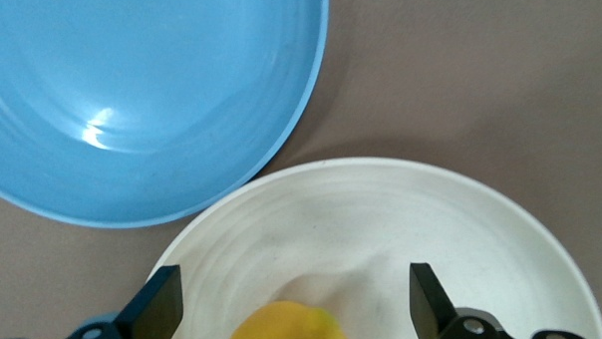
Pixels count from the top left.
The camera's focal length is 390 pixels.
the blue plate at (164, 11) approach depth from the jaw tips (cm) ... 4
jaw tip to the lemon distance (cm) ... 3
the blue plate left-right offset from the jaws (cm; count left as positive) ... 6
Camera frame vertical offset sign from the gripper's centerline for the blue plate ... up
